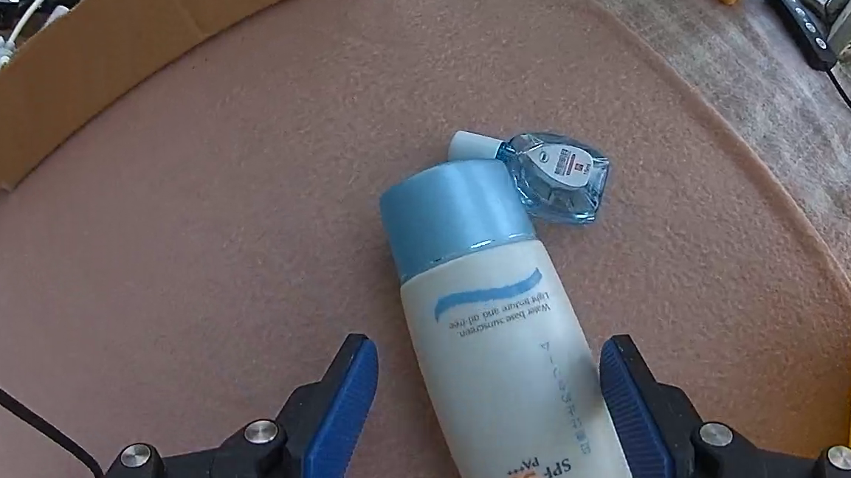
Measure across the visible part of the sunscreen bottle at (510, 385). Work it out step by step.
True size: about 4.5 cm
Edges: (436, 414), (592, 354)
Size in the image = sqrt((592 - 436)^2 + (414 - 354)^2) = 167 px
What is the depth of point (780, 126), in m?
0.192
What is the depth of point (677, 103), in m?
0.186
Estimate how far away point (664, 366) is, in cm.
14.0
